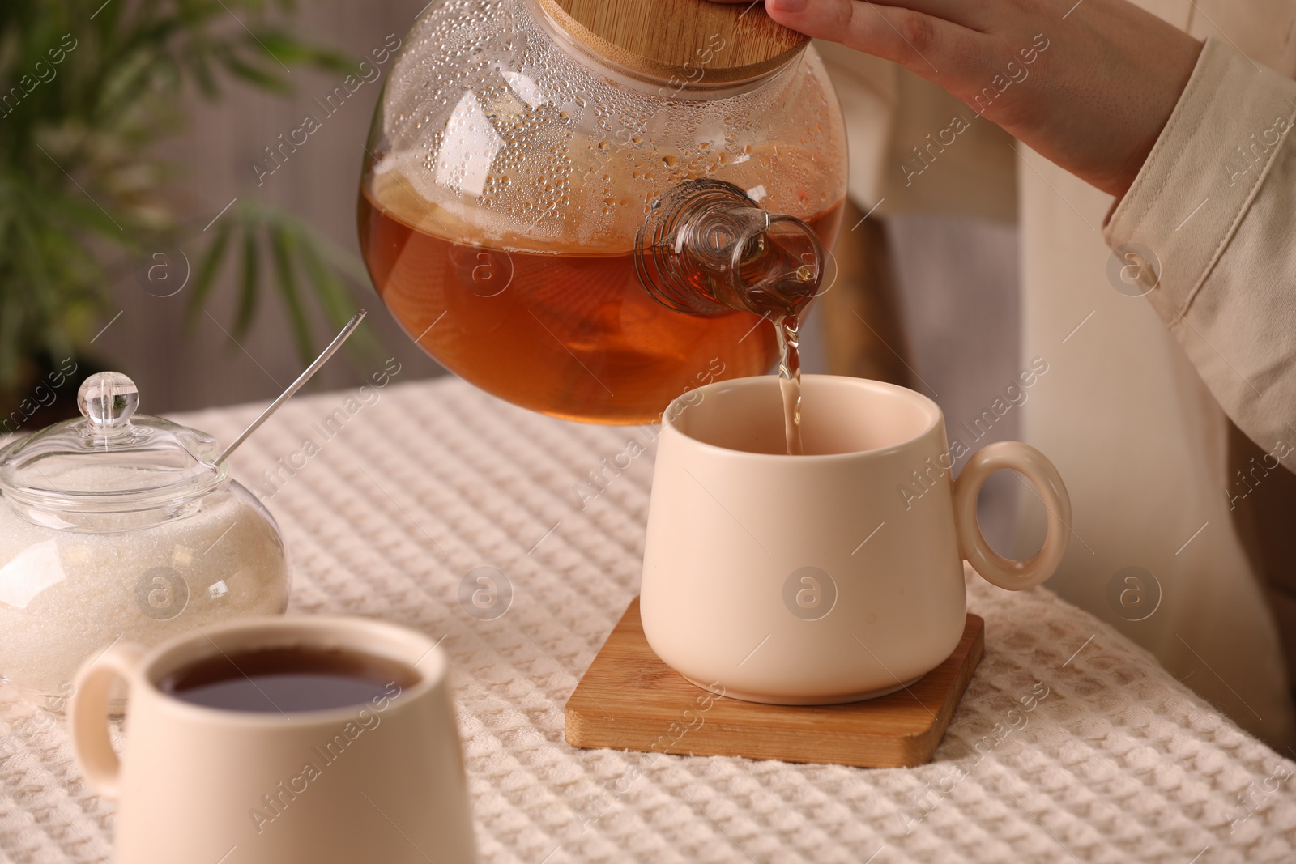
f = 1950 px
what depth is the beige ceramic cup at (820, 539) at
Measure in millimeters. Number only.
522

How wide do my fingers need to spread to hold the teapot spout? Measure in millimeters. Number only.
35

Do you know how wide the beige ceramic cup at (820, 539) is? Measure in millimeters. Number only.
88

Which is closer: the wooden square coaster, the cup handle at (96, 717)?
cup handle

